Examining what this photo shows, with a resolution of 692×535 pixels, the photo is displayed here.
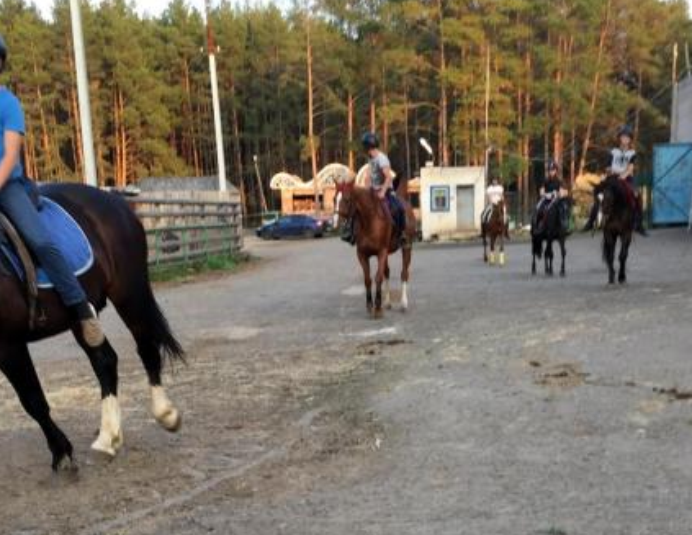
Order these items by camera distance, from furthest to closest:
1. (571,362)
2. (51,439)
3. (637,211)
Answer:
(637,211)
(571,362)
(51,439)

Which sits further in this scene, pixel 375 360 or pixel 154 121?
pixel 154 121

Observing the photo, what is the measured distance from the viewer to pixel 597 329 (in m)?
7.20

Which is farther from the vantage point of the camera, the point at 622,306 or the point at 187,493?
the point at 622,306

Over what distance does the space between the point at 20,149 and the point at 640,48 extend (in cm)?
4947

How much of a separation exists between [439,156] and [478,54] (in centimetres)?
779

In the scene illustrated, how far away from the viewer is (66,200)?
4588 millimetres

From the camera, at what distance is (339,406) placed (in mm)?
5224

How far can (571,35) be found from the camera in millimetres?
42598

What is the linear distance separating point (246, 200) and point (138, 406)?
5967 cm

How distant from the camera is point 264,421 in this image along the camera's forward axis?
197 inches

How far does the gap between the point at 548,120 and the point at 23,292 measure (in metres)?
41.7

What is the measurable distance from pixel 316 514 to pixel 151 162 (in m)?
56.7

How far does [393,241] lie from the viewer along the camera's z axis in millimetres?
9976

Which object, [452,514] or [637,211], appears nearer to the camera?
[452,514]

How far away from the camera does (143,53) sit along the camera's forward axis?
5571 cm

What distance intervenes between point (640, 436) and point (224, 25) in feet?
194

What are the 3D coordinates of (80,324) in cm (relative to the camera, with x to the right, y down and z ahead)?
(-155, 34, 418)

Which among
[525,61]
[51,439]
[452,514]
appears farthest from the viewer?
[525,61]

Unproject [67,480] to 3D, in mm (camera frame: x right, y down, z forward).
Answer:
(-1582, 1215, 4019)

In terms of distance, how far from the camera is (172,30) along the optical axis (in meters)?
57.8

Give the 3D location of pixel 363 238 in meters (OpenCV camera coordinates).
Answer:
(0.25, -0.39, 9.37)

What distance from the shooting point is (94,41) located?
181 ft
